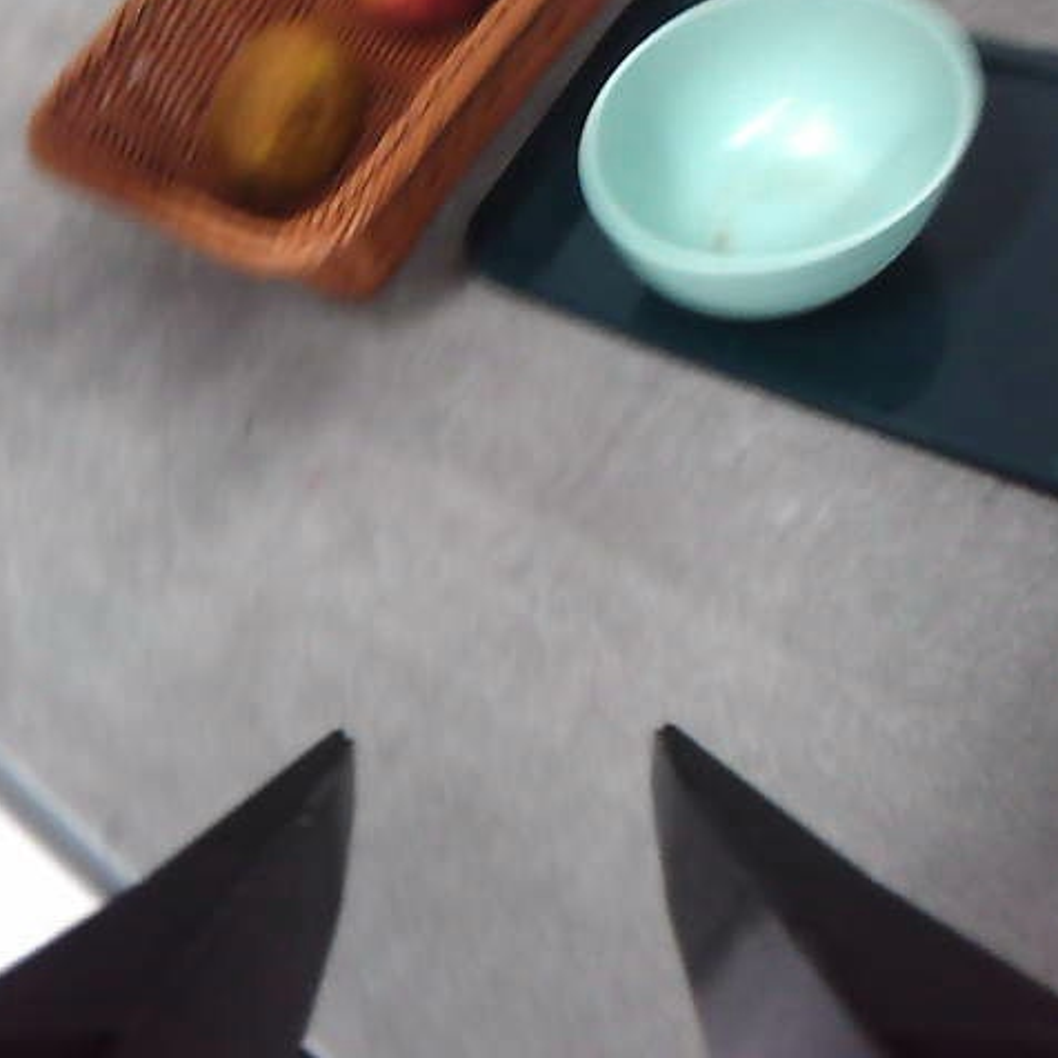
Operator: With the gripper opened to 10 centimetres, will the small orange-brown fruit fit between the fingers?
Robot: Yes.
